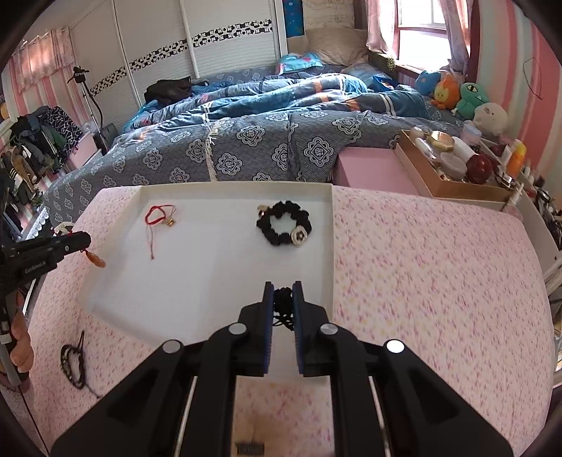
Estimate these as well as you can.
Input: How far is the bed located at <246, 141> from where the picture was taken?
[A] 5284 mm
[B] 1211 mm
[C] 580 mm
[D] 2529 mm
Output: [C] 580 mm
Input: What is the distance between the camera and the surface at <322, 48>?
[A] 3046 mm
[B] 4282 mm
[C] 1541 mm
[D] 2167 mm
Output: [C] 1541 mm
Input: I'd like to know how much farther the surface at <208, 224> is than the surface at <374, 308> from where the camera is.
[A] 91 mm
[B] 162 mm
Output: [A] 91 mm
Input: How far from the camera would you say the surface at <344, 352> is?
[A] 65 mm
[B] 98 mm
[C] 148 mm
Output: [A] 65 mm
